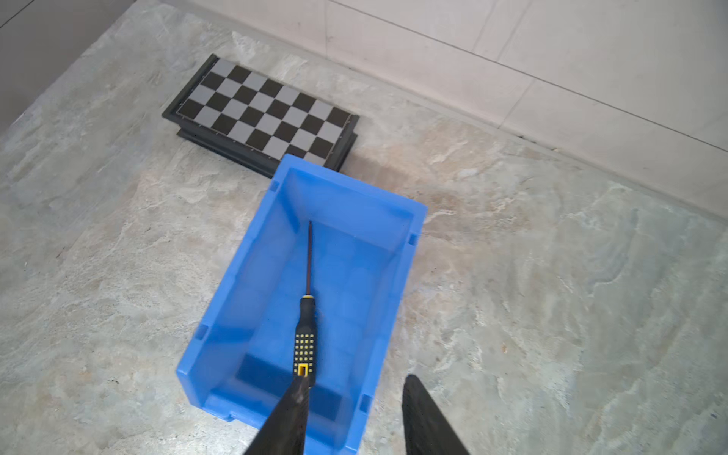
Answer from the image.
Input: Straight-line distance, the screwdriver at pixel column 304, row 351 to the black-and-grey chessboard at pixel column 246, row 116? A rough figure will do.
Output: 32cm.
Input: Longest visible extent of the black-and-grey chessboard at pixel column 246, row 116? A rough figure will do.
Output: 27cm.
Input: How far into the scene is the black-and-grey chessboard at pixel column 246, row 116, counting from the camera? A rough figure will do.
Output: 38cm.
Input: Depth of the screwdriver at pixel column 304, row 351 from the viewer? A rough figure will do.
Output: 29cm.
